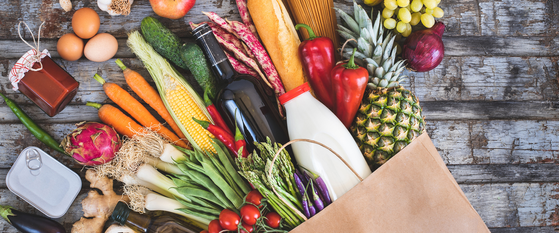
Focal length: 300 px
In reality, the dark wine bottle at [241, 96] is 68 millimetres wide.
In reality, the orange carrot at [137, 110] is 22 millimetres wide.
In reality, the canned fish tin is 75 millimetres wide.
In reality, the corn cob is 46 millimetres wide.
The camera sees the orange carrot at [137, 110] at a depth of 467 millimetres.
A ruler laid along the orange carrot at [137, 110] would read about 179 millimetres.
The physical length of the corn cob comes to roughly 217 millimetres.
